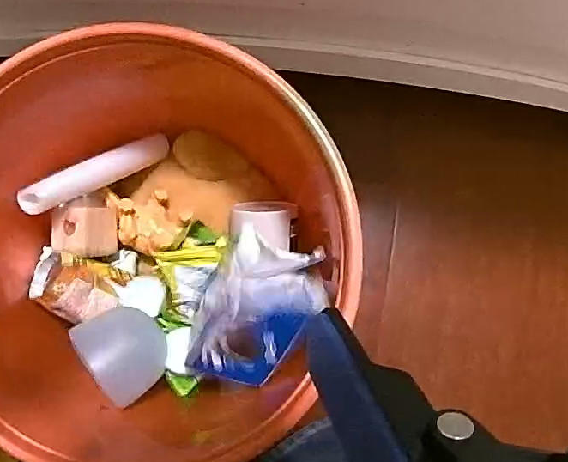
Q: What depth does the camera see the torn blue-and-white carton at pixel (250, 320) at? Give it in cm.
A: 28.6 cm
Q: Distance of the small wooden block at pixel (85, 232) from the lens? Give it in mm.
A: 342 mm
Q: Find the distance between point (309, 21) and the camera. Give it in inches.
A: 14.7 in
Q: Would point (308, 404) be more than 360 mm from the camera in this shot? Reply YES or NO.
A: NO
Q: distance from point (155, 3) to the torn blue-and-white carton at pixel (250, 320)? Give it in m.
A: 0.241 m
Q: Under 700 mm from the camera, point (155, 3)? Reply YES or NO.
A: YES
